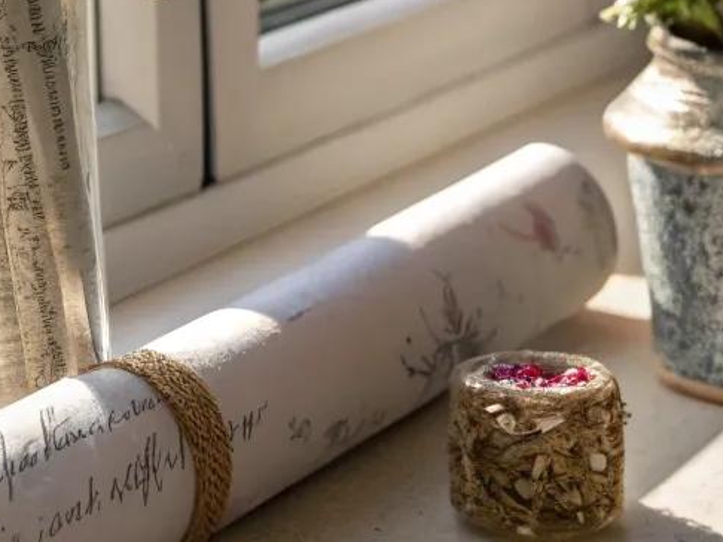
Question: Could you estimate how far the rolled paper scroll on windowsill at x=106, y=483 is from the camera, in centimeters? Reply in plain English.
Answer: Measured from the camera, the rolled paper scroll on windowsill at x=106, y=483 is 93.7 cm away.

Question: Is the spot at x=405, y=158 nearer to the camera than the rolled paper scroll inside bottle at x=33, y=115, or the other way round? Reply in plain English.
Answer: Out of the rolled paper scroll inside bottle at x=33, y=115 and the spot at x=405, y=158, closest to the camera is the rolled paper scroll inside bottle at x=33, y=115.

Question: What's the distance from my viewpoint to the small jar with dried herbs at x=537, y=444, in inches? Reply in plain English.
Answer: The z-distance from the camera to the small jar with dried herbs at x=537, y=444 is 39.3 in.

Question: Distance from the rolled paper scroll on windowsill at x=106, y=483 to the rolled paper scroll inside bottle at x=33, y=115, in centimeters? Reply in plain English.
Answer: The segment joining the rolled paper scroll inside bottle at x=33, y=115 and the rolled paper scroll on windowsill at x=106, y=483 has a length of 11.1 cm.

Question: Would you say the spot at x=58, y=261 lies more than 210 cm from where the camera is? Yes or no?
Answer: No

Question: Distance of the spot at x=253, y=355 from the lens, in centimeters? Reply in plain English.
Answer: Relative to the camera, the spot at x=253, y=355 sits at a depth of 100.5 cm.

